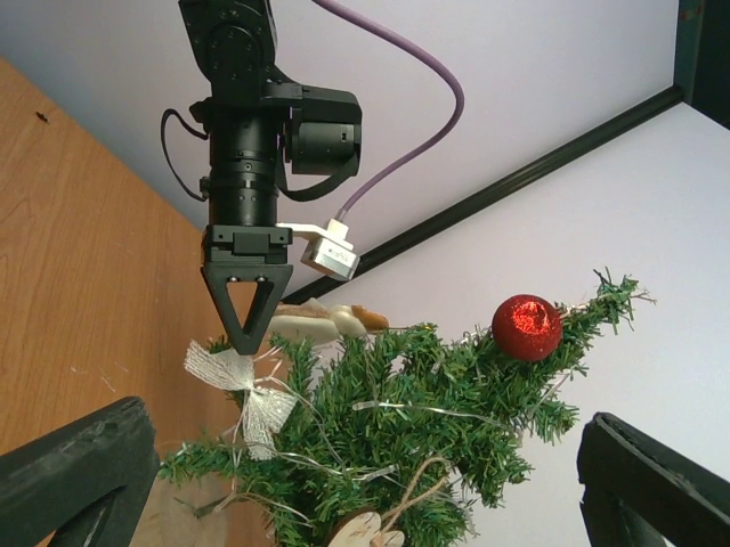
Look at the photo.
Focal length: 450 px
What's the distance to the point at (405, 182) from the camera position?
around 0.915 metres
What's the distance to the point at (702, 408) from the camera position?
around 0.618 metres
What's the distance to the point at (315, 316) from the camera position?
around 0.421 metres
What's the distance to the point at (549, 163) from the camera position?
around 0.935 metres
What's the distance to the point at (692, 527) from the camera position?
around 0.063 metres
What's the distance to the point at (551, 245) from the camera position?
around 0.858 metres
